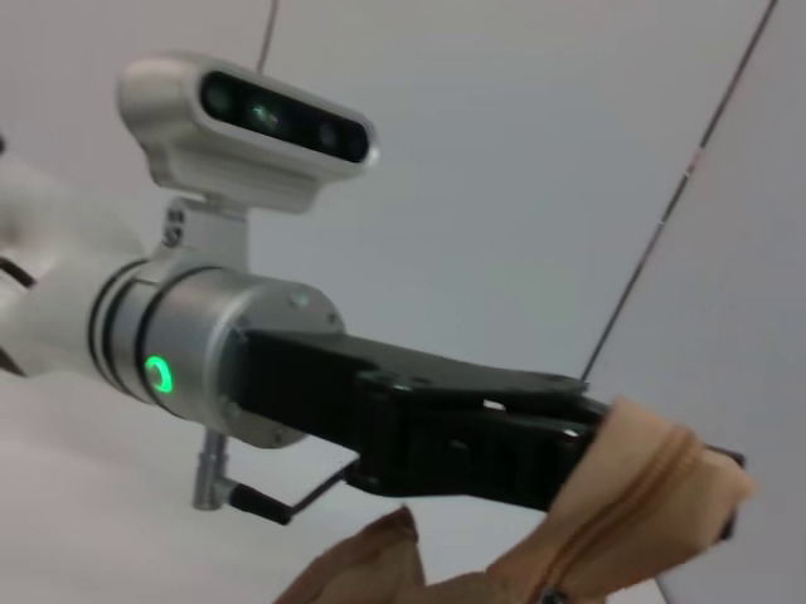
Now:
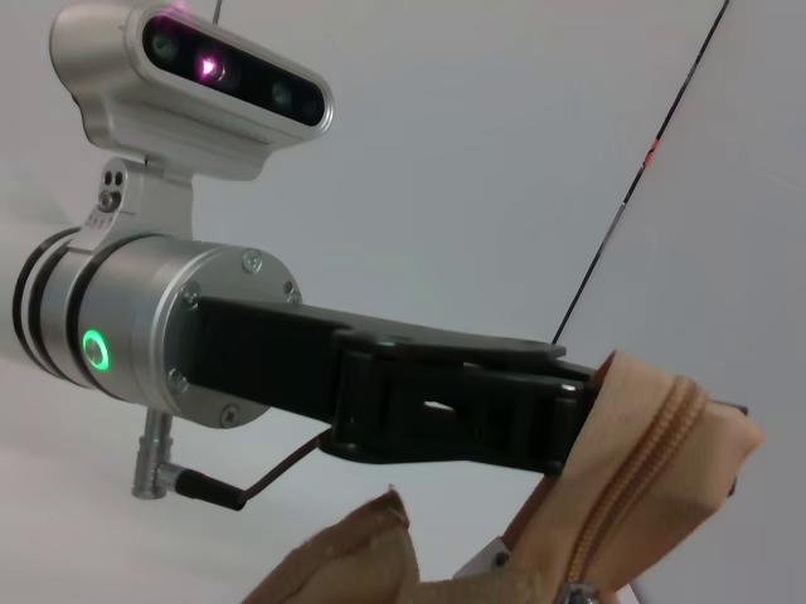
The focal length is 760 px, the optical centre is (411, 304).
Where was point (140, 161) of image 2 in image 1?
[200, 199]
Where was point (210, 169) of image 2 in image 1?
[263, 204]
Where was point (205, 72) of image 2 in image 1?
[257, 120]
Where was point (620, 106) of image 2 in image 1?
[668, 118]
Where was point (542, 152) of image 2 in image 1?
[589, 165]
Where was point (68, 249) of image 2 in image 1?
[137, 280]
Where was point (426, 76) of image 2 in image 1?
[473, 93]
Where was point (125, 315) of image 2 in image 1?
[185, 344]
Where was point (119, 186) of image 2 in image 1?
[181, 223]
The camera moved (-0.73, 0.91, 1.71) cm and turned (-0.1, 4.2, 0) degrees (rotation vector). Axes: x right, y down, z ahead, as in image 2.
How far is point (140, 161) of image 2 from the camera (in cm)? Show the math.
In image 1: (200, 199)
Lens distortion: small
Without the rotation = (200, 199) rotated by (0.1, -4.2, 0) degrees = (139, 195)
Disparity in y = 195 - 161 = 34 px
Pixels from centre = 195 - 304 = -109 px
Depth = (focal length * move down - pixels from centre * move ahead) / disparity = (760 * 0.91 - (-109) * 1.71) / 34 = (691.6 - (-186.39)) / 34 = 877.99 / 34 = 25.8 cm
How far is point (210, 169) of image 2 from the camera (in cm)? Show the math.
In image 1: (263, 204)
Lens distortion: small
Without the rotation = (263, 204) rotated by (0.1, -4.2, 0) degrees = (204, 201)
Disparity in y = 201 - 169 = 32 px
Pixels from centre = 201 - 304 = -103 px
Depth = (focal length * move down - pixels from centre * move ahead) / disparity = (760 * 0.91 - (-103) * 1.71) / 32 = (691.6 - (-176.13)) / 32 = 867.73 / 32 = 27.1 cm
